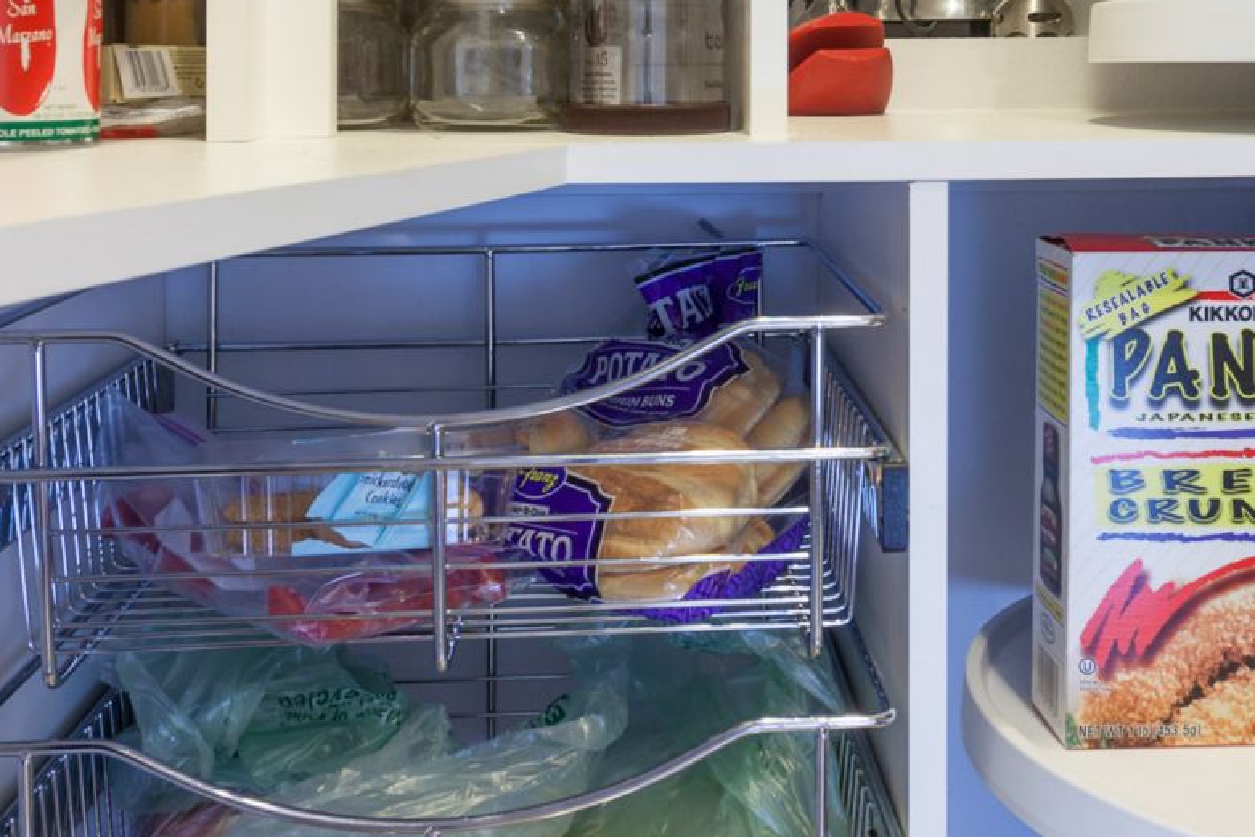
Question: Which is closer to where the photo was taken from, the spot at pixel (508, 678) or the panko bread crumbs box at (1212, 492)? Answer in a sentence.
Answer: The panko bread crumbs box at (1212, 492) is nearer.

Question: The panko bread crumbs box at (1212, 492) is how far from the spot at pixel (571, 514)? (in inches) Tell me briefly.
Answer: Somewhere around 10.7 in.

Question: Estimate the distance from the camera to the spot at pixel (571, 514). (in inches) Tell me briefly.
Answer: Depth: 33.0 in.

